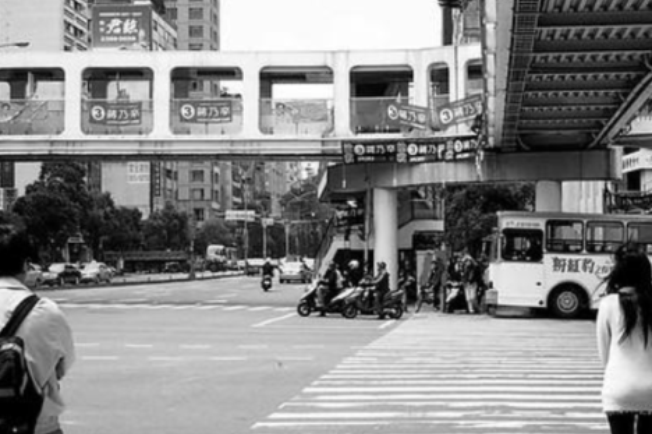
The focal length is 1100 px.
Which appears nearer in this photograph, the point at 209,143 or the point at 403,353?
the point at 403,353

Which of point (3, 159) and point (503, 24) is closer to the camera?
point (503, 24)

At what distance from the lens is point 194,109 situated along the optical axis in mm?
38903

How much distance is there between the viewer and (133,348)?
20359 mm

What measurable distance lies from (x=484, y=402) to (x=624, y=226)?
62.4 ft

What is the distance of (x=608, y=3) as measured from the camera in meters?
15.8

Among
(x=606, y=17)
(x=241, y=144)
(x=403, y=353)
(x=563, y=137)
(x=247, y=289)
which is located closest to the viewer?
(x=606, y=17)

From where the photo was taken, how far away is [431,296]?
37.8 meters

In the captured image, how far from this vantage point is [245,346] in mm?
20877

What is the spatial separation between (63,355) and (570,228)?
26.5 metres

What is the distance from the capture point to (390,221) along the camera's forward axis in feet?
126

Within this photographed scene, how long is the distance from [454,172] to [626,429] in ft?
96.7

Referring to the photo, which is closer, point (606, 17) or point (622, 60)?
point (606, 17)

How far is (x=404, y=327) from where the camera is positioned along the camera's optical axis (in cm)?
2657

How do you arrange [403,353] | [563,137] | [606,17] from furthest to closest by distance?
[563,137] > [403,353] > [606,17]

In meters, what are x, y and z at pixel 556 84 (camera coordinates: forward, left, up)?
(22.06, -4.65, 2.67)

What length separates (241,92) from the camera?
40.7 meters

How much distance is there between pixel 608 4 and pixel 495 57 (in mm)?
4116

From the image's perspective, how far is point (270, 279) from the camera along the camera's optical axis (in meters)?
55.3

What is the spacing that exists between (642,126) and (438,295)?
330 inches

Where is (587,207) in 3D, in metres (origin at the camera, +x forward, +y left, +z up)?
(52.65, -12.62, 0.48)

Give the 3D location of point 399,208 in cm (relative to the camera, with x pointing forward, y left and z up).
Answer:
(4701, -313, 35)

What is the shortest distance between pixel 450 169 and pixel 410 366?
64.3 feet
